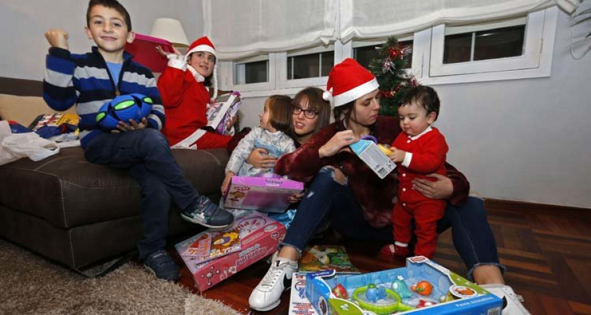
[request] hey which is further back, the woman wearing santa hat at 365,188 or the red santa hat at 208,48
Format: JSON
[reply] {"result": "red santa hat"}
[request] gripper aperture needed for the white sneaker at 272,285, in m? Format: JSON
[reply] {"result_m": 0.08}
[request] Work out how long the boy's blue sneaker at 207,214 is. Report lengths in m. Format: JSON
[reply] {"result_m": 0.21}
[request] What length does the toy packaging with window at 261,193 have, in m? Format: JSON
[reply] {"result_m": 0.31}
